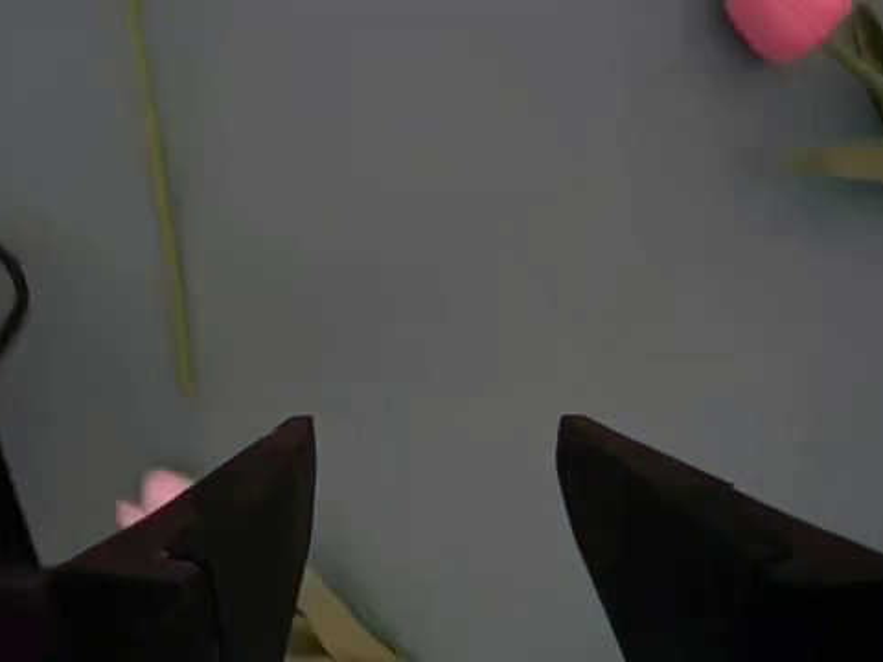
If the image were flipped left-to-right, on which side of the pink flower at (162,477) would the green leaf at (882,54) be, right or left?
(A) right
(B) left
(B)
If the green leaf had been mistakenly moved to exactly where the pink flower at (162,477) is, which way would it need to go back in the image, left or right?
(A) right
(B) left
(A)
